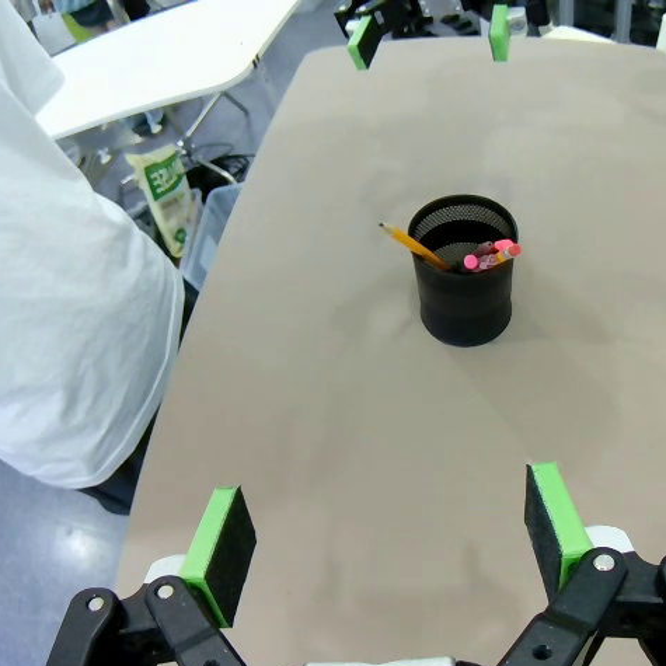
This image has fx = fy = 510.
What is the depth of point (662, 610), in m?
0.08
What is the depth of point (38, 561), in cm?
139.4
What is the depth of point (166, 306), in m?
0.61
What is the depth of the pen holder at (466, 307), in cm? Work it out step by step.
Actual size ≈ 12.5 cm
Edge pixels: (462, 195), (462, 345)
Apparent size = 345 − 195 = 150 px
Depth = focal length × actual size / apparent size = 510 × 12.5 / 150 = 42.5 cm
